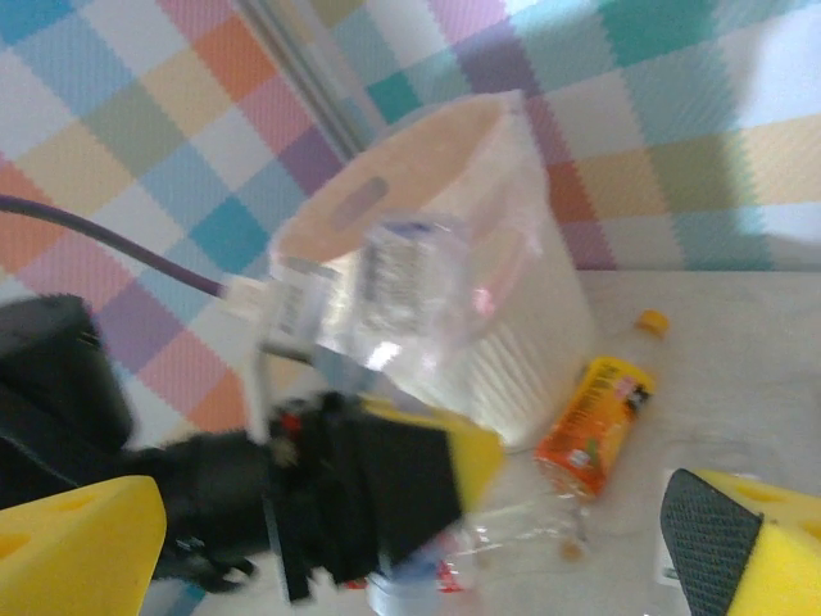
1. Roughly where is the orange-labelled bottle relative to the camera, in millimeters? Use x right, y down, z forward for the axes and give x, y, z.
[172, 95, 450]
